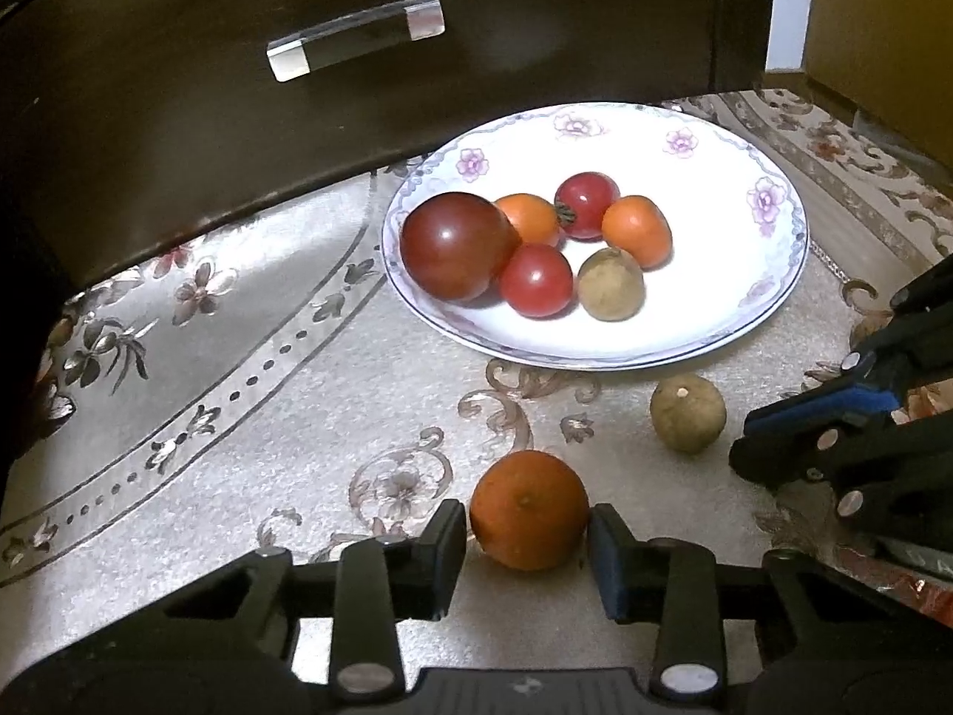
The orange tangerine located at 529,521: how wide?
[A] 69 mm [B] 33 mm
[B] 33 mm
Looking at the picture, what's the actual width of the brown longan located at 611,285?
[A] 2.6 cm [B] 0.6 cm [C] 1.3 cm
[A] 2.6 cm
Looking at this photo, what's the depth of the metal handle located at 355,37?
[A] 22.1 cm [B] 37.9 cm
[A] 22.1 cm
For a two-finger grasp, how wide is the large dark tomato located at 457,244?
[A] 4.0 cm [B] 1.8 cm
[A] 4.0 cm
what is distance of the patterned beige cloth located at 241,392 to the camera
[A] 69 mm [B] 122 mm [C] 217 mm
[C] 217 mm
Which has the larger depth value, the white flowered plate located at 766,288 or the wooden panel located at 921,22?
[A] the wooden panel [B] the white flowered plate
[A] the wooden panel
